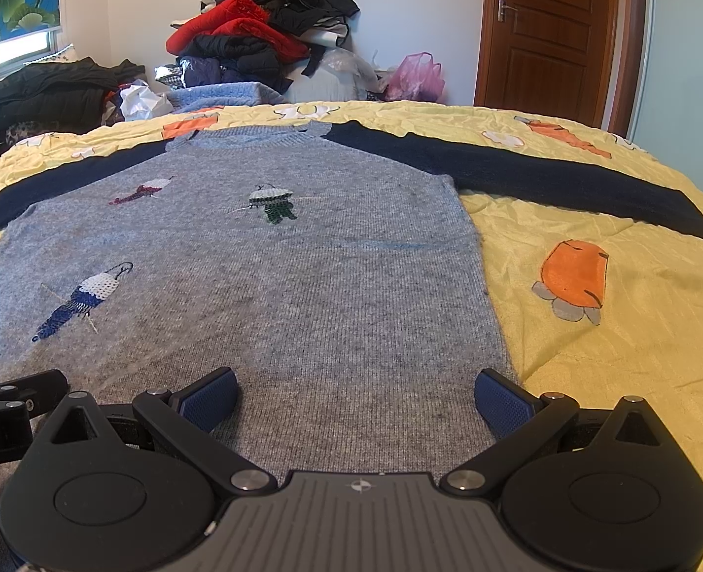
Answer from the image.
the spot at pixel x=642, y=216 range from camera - 26.7 cm.
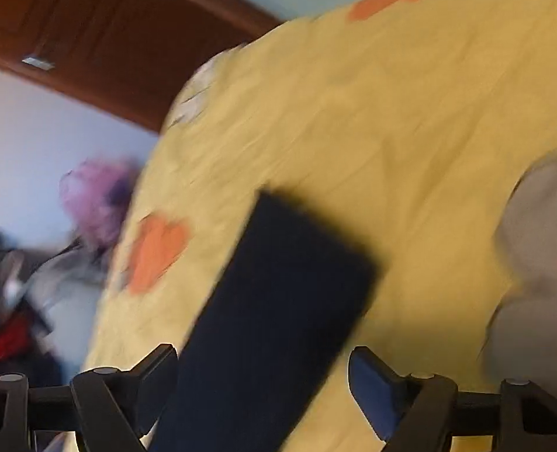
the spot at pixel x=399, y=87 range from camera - 17.5 cm.
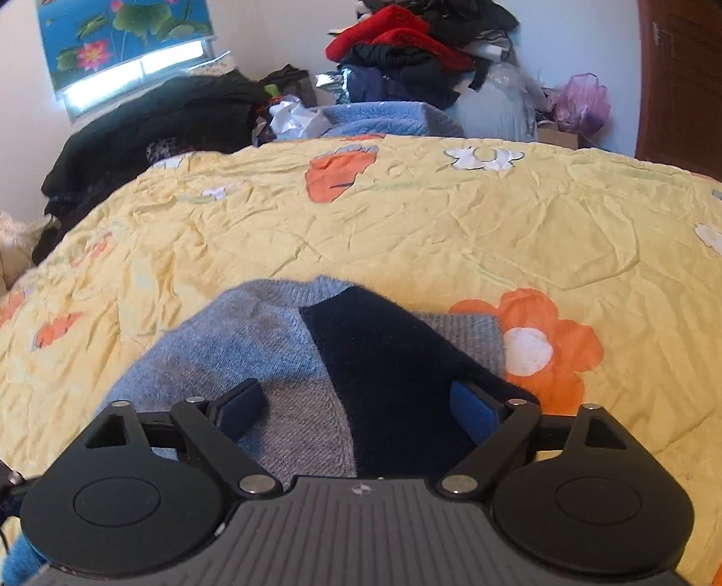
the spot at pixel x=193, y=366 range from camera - 14.4 cm.
